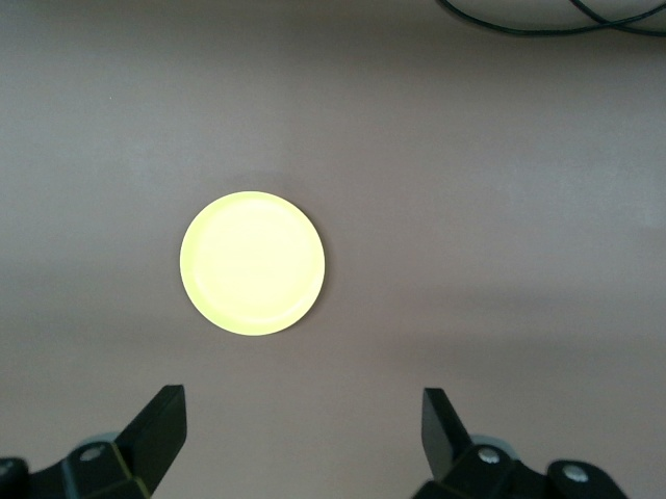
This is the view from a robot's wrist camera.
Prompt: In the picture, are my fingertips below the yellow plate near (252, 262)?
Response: Yes

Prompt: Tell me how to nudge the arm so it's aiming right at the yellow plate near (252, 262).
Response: Left by 9.4 centimetres / up by 0.3 centimetres

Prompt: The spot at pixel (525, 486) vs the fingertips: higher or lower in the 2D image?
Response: Lower

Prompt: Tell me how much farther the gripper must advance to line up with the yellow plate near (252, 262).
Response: About 36.6 centimetres

